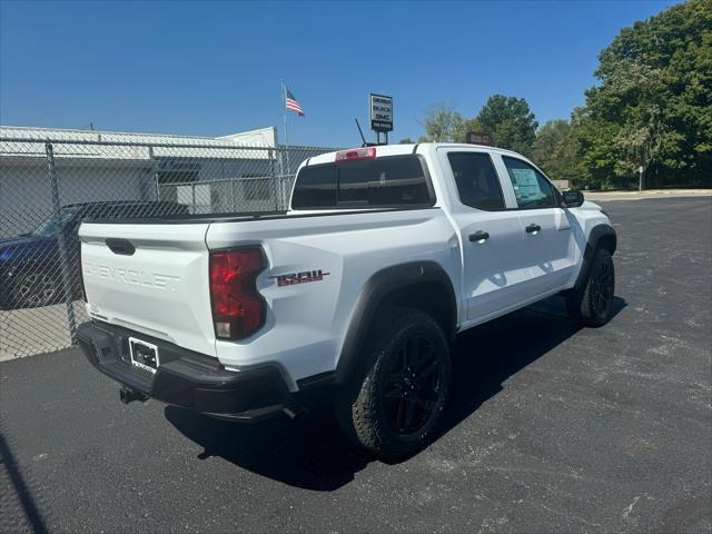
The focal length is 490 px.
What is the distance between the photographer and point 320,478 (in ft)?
9.42

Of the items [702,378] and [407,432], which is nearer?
[407,432]

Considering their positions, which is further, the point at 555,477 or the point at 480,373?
the point at 480,373

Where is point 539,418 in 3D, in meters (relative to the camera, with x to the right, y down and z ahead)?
(1.32, 1.09, 3.49)

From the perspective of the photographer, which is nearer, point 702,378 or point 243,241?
point 243,241

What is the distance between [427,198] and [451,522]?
6.92 feet

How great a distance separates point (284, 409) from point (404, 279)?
103 centimetres

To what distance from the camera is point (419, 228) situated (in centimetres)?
319

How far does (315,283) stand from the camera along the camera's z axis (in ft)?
8.10

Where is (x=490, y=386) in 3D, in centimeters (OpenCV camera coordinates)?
(113, 101, 409)

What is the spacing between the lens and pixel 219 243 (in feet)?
7.18

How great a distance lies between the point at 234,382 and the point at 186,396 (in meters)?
0.31

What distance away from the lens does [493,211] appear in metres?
3.90

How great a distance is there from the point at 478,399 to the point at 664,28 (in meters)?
52.0

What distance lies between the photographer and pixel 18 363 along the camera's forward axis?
5.10 metres

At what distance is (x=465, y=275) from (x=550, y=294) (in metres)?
1.65

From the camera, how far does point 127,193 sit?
13.9 m

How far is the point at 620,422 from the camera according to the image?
11.2 ft

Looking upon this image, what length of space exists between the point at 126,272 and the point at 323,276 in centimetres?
119

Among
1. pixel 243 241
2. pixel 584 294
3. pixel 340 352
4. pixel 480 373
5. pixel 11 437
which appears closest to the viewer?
pixel 243 241

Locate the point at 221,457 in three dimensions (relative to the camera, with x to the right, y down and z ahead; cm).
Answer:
(-87, 124, 314)

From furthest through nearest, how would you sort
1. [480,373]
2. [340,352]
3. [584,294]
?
[584,294], [480,373], [340,352]

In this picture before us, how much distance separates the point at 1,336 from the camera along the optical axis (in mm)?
6094
